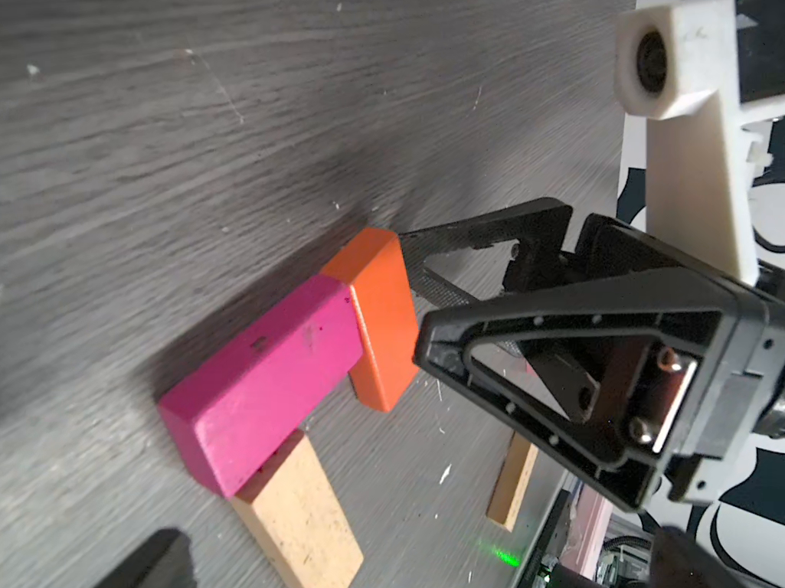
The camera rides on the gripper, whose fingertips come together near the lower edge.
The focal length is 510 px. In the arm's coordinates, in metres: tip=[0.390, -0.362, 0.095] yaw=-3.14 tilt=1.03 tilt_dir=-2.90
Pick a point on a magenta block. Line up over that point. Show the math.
Magenta block: pixel (268, 385)
Going straight down, the gripper lands at: (203, 455)
Error right in the picture ≈ 0.021 m
Error up in the picture ≈ 0.009 m
Picture right, in the arm's axes = (cos(yaw), sin(yaw)) = (cos(-3.14), sin(-3.14)) = (-1.000, -0.002)
Picture up, in the arm's axes = (-sin(yaw), cos(yaw)) = (0.002, -1.000)
Move = error right · picture right + error up · picture up = 0.021 · (-1.000, -0.002) + 0.009 · (0.002, -1.000) = (-0.021, -0.009) m
Target = tip + move = (0.390, -0.362) + (-0.021, -0.009) = (0.369, -0.371) m
Length of the move = √((-0.021)² + (-0.009)²) = 0.023 m
Lined up to begin with (within 0.02 m)? 0.023 ≥ 0.02, so no
